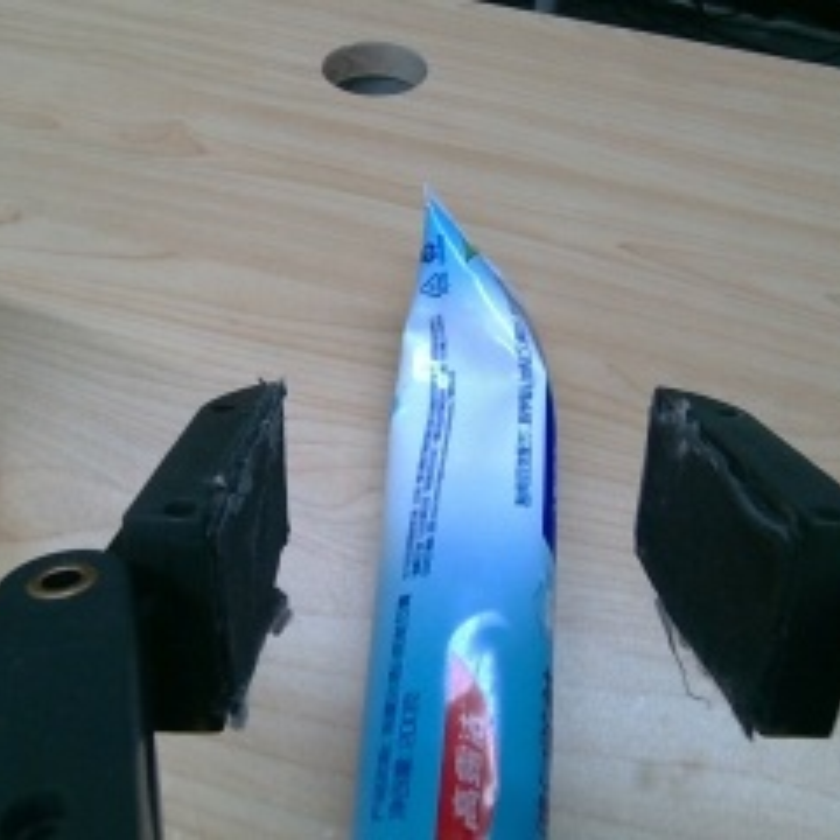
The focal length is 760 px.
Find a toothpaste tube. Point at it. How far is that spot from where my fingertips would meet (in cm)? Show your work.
Where the fingertips would meet: pixel (461, 464), depth ~ 11.2 cm
Toothpaste tube: pixel (456, 722), depth ~ 14.5 cm
Ahead = object depth - fingertip depth = 14.5 - 11.2 = 3.3 cm
Right of the fingertips ~ 0.2 cm
Down from the fingertips ~ 5.1 cm
Total distance = sqrt(ahead**2 + right**2 + down**2) = sqrt(3.3**2 + 0.2**2 + 5.1**2) = 6.1 cm
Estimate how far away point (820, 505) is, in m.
0.072
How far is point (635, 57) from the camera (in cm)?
37.0
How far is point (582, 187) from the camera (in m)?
0.306
